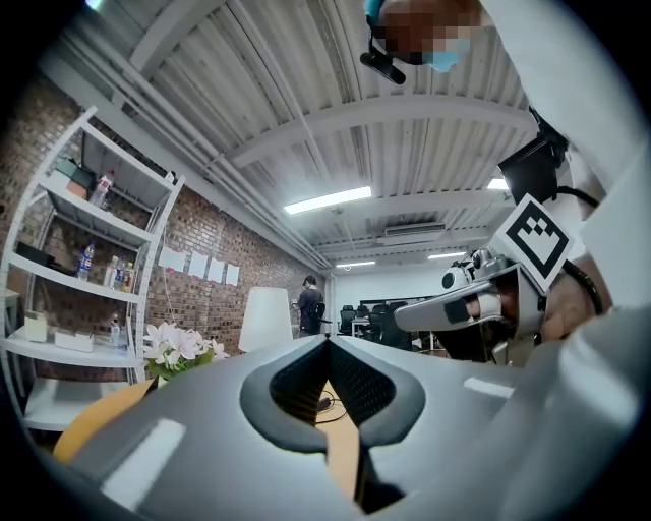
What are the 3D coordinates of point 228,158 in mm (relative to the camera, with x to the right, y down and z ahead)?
(-1245, -1319, 1579)

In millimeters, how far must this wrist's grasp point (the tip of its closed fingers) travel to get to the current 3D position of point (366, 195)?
1918

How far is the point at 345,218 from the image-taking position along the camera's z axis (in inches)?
113.13

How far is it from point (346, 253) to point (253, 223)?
113.42 inches

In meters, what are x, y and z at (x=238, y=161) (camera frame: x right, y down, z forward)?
(-1.054, -1.211, 1.544)

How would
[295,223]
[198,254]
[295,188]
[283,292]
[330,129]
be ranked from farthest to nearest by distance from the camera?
[295,223]
[295,188]
[198,254]
[330,129]
[283,292]

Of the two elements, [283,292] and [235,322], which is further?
[235,322]

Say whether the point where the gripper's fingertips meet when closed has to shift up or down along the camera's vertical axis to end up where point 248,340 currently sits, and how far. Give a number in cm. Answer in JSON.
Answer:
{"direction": "down", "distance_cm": 14.9}

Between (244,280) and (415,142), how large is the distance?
10.390 ft

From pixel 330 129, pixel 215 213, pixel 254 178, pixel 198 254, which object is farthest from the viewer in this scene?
pixel 254 178

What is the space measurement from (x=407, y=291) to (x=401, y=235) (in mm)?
2224

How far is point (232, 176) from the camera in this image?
1.729 meters

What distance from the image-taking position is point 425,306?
131 millimetres

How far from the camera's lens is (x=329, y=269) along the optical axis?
5237mm

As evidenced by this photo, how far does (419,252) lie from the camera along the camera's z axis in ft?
15.238

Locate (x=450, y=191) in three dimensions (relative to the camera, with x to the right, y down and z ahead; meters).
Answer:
(2.290, -1.251, 2.214)

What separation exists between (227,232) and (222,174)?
830mm

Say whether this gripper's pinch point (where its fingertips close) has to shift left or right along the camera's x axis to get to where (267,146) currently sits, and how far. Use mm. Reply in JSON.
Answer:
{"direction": "left", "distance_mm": 641}

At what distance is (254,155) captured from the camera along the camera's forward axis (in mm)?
1494

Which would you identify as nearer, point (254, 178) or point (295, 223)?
point (254, 178)

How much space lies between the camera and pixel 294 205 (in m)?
1.959

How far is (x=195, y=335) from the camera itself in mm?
301

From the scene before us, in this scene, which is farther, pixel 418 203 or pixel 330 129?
pixel 418 203

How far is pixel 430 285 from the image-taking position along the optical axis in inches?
170.76

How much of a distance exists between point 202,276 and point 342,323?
3874mm

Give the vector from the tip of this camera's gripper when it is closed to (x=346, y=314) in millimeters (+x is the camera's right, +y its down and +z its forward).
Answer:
(656, 1641, 4450)

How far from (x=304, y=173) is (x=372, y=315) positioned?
2726mm
